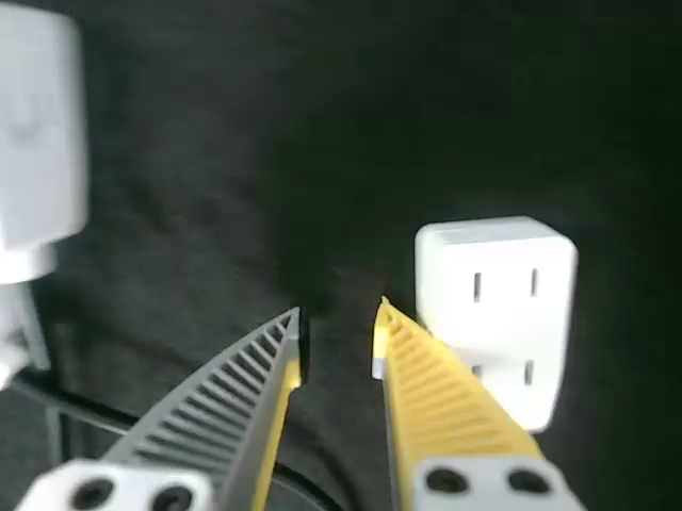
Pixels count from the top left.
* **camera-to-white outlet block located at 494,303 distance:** 107 mm
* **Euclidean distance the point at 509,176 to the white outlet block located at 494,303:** 31 mm
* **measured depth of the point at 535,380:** 114 mm
